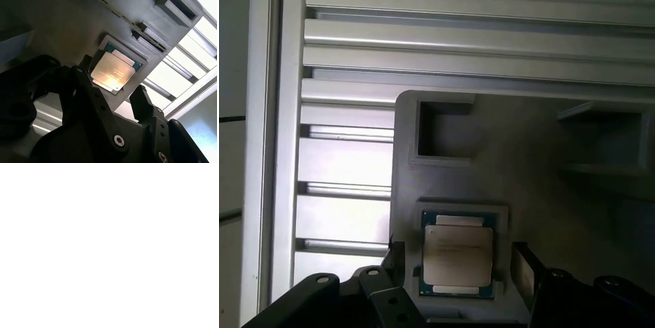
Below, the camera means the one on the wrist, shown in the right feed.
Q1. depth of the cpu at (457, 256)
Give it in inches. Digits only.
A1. 6.5

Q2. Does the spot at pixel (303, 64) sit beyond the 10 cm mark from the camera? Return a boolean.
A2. true

